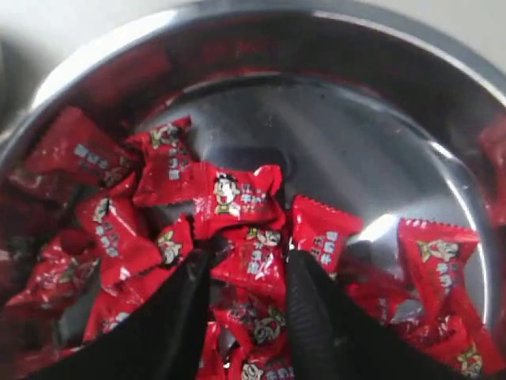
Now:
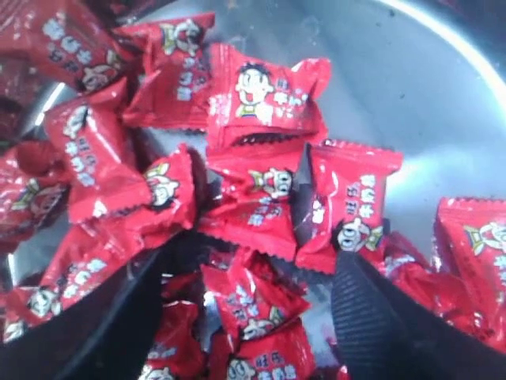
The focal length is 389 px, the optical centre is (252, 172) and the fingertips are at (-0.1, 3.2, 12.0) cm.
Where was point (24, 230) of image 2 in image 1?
[68, 298]
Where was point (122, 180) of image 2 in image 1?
[139, 248]
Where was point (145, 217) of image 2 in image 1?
[159, 274]
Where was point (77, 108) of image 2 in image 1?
[101, 200]
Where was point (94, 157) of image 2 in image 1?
[117, 235]
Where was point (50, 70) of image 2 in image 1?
[79, 177]
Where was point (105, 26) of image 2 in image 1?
[116, 140]
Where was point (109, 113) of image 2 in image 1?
[125, 200]
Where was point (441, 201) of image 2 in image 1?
[401, 221]
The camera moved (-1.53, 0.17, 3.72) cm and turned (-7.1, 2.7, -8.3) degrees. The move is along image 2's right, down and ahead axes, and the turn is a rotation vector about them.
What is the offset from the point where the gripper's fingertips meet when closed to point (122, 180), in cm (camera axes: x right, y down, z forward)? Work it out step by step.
Match in image 1: (139, 248)
Lens distortion: small
Corrected for the turn = (139, 248) rotated by (7.1, -2.7, 8.3) degrees = (114, 181)
Shift in x = 114 − 122 = -8 px, too small to triangulate
Depth by eye ≈ 11.8 cm
Right of the camera = (x − centre x) × depth / focal length = (122 − 252) × 11.8 / 389 = -3.9 cm
Down from the camera = (y − centre y) × depth / focal length = (180 − 172) × 11.8 / 389 = 0.2 cm
Offset = (right, down, depth) − fingertips = (-3.9, 0.2, 11.8) − (-0.1, 3.2, 12.0) = (-3.8, -3.0, -0.2) cm
Between the fingers? no
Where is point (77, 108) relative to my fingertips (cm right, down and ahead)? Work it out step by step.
Match in image 1: (101, 200)
Lens distortion: small
Corrected for the turn = (101, 200) rotated by (7.1, -2.7, 8.3) degrees = (80, 128)
Shift in y = 128 − 108 = 20 px
Pixels from centre = 128 − 172 = -44 px
Depth = (focal length × move down − pixels from centre × move ahead) / shift = (389 × 0.17 − (-44) × 3.72) / 20 = (66.13 − (-163.68)) / 20 = 229.81 / 20 = 11.5 cm
Right of the camera = (x − centre x) × depth / focal length = (77 − 252) × 11.5 / 389 = -5.2 cm
Down from the camera = (y − centre y) × depth / focal length = (108 − 172) × 11.5 / 389 = -1.9 cm
Offset = (right, down, depth) − fingertips = (-5.2, -1.9, 11.5) − (-0.1, 3.2, 12.0) = (-5.1, -5.1, -0.5) cm
Between the fingers? no
